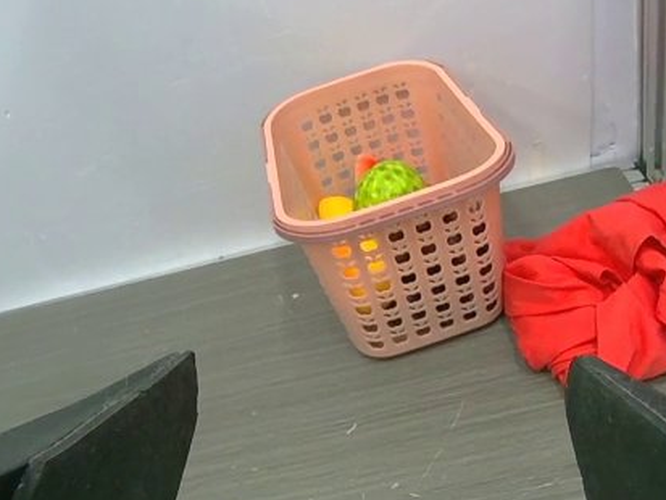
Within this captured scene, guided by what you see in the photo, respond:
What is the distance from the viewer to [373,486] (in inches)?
18.95

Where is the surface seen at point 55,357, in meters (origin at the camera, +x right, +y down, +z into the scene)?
(-0.318, 0.125, 0.751)

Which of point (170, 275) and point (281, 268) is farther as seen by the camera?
point (170, 275)

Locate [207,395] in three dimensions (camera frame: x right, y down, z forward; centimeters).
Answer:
(-12.1, 14.3, 62.1)

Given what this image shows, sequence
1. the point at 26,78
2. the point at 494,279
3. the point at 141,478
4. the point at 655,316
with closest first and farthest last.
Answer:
the point at 141,478 → the point at 655,316 → the point at 494,279 → the point at 26,78

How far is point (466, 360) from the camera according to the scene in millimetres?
556

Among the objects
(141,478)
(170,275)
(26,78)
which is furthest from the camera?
(170,275)

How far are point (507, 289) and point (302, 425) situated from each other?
218 millimetres

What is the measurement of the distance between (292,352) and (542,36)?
16.97 inches

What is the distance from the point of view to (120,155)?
0.771 metres

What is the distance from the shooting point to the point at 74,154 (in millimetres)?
771

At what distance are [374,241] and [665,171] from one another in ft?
1.428

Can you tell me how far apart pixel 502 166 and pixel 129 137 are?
465 millimetres

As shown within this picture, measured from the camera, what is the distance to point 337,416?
0.549 m

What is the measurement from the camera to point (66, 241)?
837 mm

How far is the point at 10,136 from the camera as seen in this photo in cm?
76.0

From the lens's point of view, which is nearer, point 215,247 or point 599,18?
point 599,18

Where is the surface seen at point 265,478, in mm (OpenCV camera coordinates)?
(-56, 190, 521)

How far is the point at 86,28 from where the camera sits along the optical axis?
0.692 m

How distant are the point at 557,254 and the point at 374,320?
17.2cm

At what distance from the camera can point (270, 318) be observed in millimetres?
690

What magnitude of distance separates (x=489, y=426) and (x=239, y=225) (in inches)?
17.43

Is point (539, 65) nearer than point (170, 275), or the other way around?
point (539, 65)
